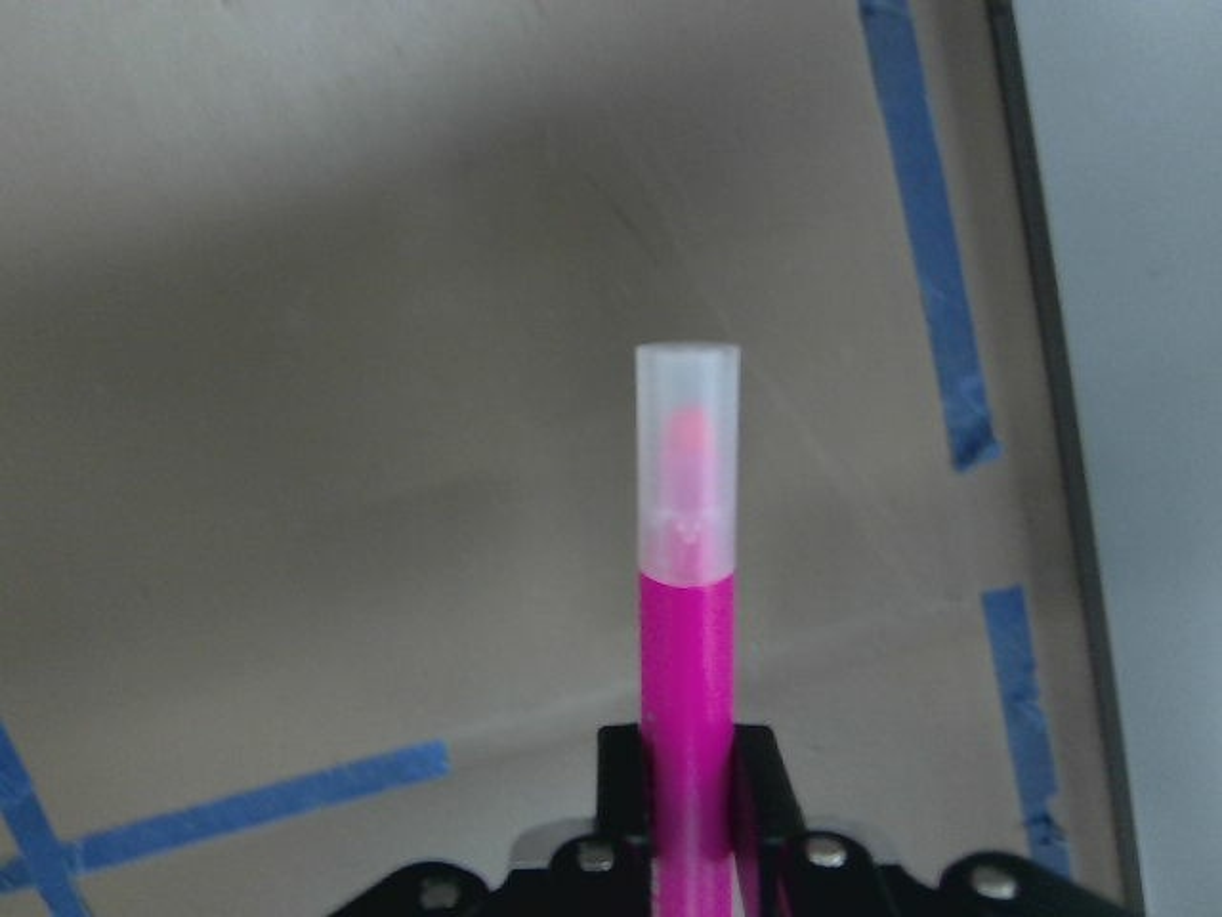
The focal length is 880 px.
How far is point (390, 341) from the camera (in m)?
0.187
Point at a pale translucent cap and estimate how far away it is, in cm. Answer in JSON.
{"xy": [684, 381], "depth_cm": 13.8}
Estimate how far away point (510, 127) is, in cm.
17.9
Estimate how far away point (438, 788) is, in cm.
21.1
